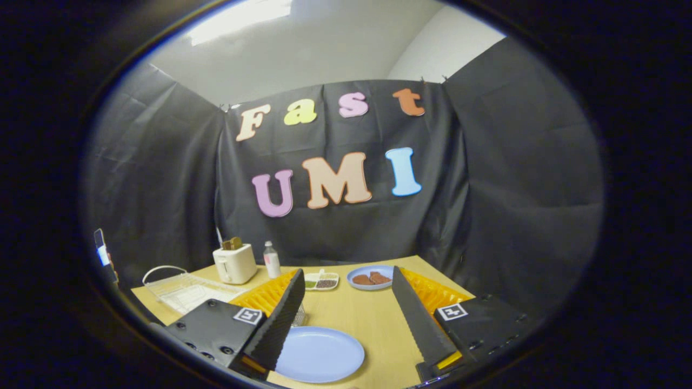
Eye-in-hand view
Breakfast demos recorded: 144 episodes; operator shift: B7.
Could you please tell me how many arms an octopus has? An octopus has eight arms.
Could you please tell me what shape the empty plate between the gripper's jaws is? Round, like a disc.
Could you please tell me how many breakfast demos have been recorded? 144 episodes of the breakfast demos have been recorded.
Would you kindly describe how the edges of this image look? The edges are black, because the wide-angle lens shows the scene inside a rounded frame.
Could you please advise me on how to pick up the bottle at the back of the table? Grip it gently around the middle and keep it upright so that it doesn't tip over or get crushed.
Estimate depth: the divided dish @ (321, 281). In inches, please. 25.0 inches
